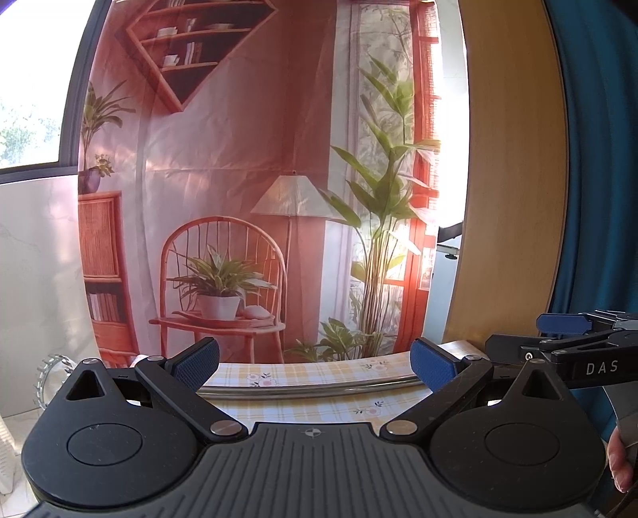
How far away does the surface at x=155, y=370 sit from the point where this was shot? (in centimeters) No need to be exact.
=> Around 8 cm.
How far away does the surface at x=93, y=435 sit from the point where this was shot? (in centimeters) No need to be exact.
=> Around 5 cm.
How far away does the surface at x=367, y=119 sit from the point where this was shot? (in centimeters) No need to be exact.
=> Around 83 cm.
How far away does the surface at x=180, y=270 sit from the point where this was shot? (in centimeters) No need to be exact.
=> Around 88 cm.
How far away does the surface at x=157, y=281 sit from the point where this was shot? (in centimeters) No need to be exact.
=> Around 87 cm.
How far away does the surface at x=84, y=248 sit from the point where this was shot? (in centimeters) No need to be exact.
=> Around 80 cm.
